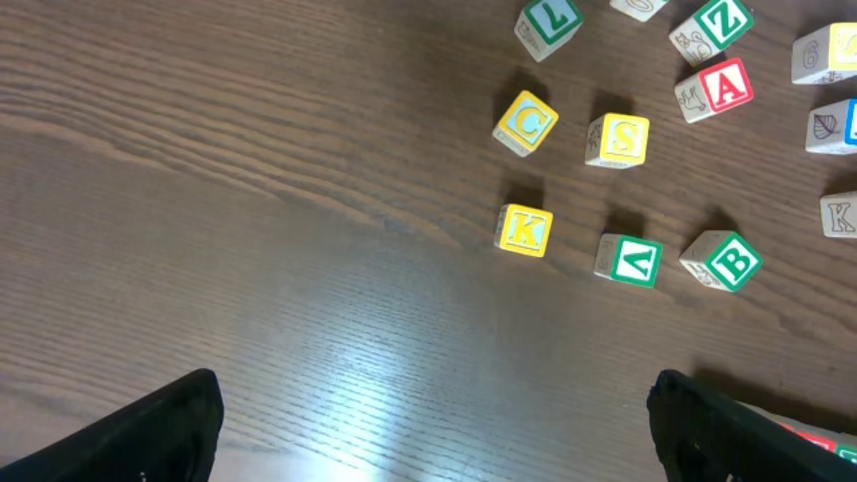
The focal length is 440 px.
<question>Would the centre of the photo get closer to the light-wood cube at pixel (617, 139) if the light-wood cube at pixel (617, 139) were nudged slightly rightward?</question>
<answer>No.</answer>
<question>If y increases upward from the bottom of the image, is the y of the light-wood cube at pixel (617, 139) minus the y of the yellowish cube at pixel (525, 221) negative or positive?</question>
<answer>Positive.</answer>
